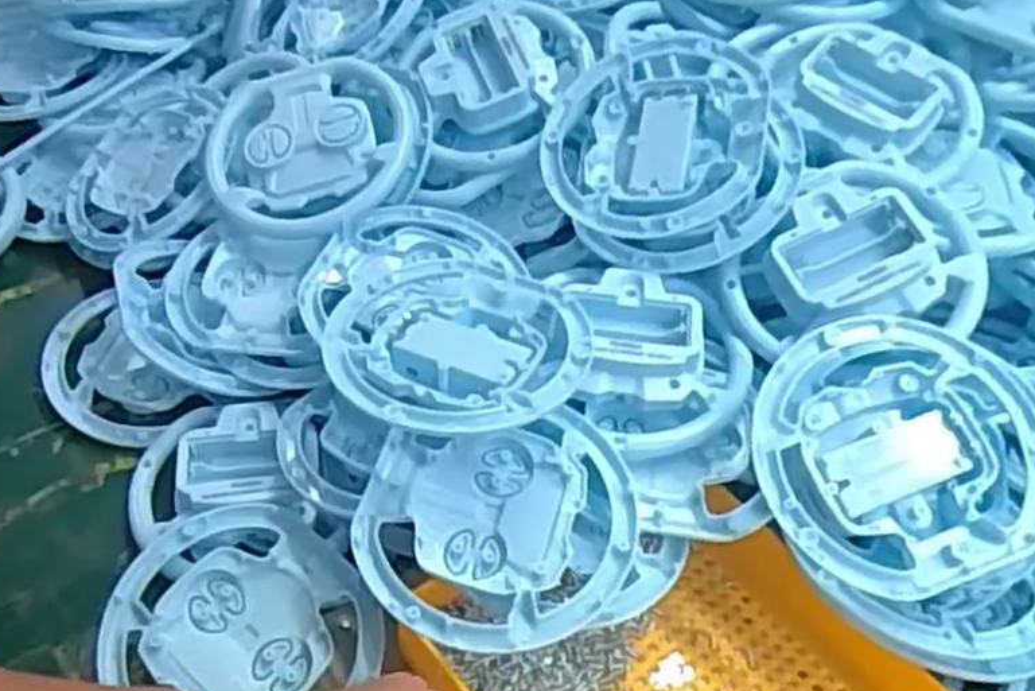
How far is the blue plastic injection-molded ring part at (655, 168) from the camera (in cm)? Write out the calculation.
Edge pixels: (539, 153), (803, 153)
Physical size ≈ 12.1 cm
Size in pixels = 803 - 539 = 264 px
Focal length ≈ 990 px
Depth = focal length · physical size / size in pixels = 990 · 12.1 / 264 = 45.4 cm
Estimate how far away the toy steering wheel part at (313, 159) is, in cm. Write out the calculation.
Edge pixels: (204, 152), (423, 152)
Physical size ≈ 10.9 cm
Size in pixels = 423 - 204 = 219 px
Depth = focal length · physical size / size in pixels = 990 · 10.9 / 219 = 49.3 cm
